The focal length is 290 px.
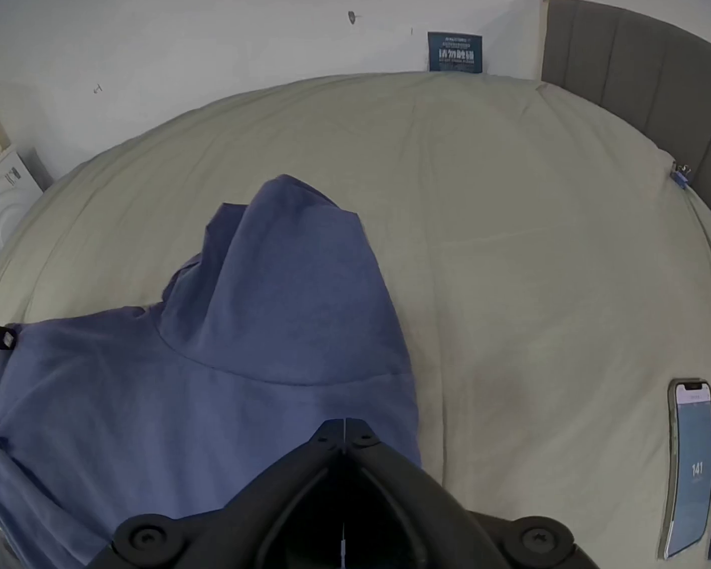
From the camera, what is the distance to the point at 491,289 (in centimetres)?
19.8

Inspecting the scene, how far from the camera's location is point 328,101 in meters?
0.485

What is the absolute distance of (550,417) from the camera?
0.139m

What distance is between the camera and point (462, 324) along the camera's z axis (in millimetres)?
184

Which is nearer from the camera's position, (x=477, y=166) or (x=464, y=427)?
(x=464, y=427)

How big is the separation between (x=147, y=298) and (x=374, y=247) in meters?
0.218

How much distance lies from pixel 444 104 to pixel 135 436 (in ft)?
1.970

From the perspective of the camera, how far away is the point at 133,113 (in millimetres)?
727

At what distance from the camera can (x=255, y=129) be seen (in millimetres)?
436

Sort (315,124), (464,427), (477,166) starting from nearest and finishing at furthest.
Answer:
(464,427) < (477,166) < (315,124)

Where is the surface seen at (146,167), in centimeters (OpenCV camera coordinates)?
(-40.6, -23.7, 43.3)

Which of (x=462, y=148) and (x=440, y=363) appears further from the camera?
(x=462, y=148)

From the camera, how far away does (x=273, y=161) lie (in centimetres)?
34.2

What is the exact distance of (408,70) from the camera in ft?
2.499

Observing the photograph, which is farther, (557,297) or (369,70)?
(369,70)

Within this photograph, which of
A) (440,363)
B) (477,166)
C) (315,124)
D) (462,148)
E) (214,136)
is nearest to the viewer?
(440,363)

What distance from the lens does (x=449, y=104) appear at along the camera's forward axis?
420 millimetres

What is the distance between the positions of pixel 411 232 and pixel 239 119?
48.6cm

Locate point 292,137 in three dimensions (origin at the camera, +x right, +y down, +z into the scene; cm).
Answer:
(-9.2, -22.1, 38.5)

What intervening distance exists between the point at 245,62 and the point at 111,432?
101.3cm

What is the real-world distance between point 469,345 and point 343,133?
0.332 meters

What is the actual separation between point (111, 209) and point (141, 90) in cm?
74.1

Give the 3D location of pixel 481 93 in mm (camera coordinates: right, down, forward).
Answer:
(260, -394, 466)
